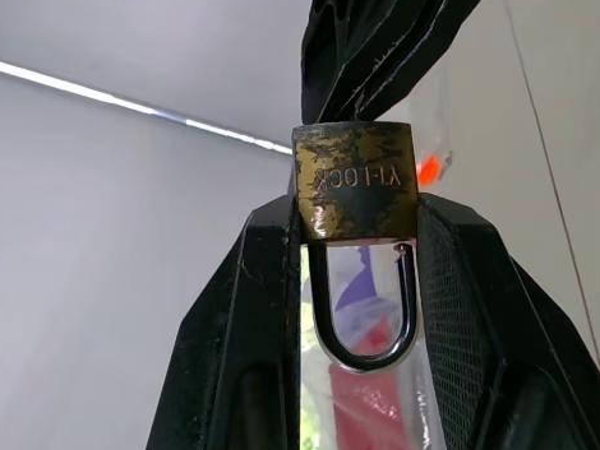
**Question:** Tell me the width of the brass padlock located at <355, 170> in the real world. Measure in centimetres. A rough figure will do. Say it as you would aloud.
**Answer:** Two centimetres.

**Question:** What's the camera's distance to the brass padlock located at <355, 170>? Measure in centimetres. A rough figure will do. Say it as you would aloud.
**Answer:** Ten centimetres.

